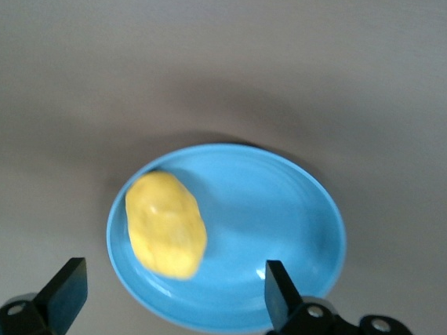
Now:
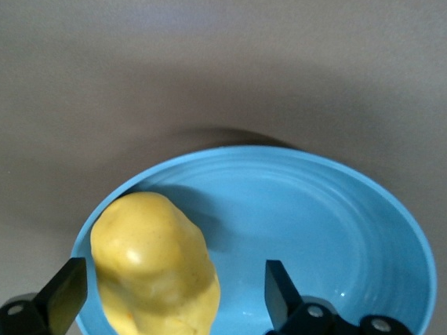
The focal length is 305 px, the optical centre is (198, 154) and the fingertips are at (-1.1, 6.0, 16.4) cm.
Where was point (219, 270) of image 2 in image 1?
[206, 224]
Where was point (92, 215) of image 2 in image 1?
[126, 183]
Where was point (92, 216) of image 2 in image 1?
[127, 184]
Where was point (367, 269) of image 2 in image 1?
[306, 234]
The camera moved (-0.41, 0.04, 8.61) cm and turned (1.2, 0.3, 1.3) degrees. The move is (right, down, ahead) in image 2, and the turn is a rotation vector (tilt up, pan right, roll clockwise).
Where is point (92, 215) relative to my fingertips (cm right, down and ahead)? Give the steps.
Match in image 1: (126, 183)
Lens distortion: small
With the camera's turn undone = (126, 183) rotated by (-1.2, -0.3, -1.3) degrees = (125, 191)
Parallax in x = 125 - 92 = 33 px
Pixels from centre = 125 - 198 = -73 px
Depth = (focal length * move right - pixels from centre * move ahead) / parallax = (305 * (-0.41) - (-73) * 8.61) / 33 = (-125.05 - (-628.53)) / 33 = 503.48 / 33 = 15.3 cm
Right of the camera = (x - centre x) * depth / focal length = (92 - 198) * 15.3 / 305 = -5.3 cm
Down from the camera = (y - centre y) * depth / focal length = (215 - 154) * 15.3 / 305 = 3.1 cm
Offset = (right, down, depth) - fingertips = (-5.3, 3.1, 15.3) - (-1.1, 6.0, 16.4) = (-4.2, -2.9, -1.1) cm
Between the fingers? no
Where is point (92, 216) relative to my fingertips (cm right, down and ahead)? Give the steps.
Match in image 1: (127, 184)
Lens distortion: small
With the camera's turn undone = (127, 184) rotated by (-1.2, -0.3, -1.3) degrees = (126, 192)
Parallax in x = 126 - 92 = 34 px
Pixels from centre = 126 - 198 = -72 px
Depth = (focal length * move right - pixels from centre * move ahead) / parallax = (305 * (-0.41) - (-72) * 8.61) / 34 = (-125.05 - (-619.92)) / 34 = 494.87 / 34 = 14.6 cm
Right of the camera = (x - centre x) * depth / focal length = (92 - 198) * 14.6 / 305 = -5.1 cm
Down from the camera = (y - centre y) * depth / focal length = (216 - 154) * 14.6 / 305 = 3.0 cm
Offset = (right, down, depth) - fingertips = (-5.1, 3.0, 14.6) - (-1.1, 6.0, 16.4) = (-4.0, -3.0, -1.8) cm
Between the fingers? no
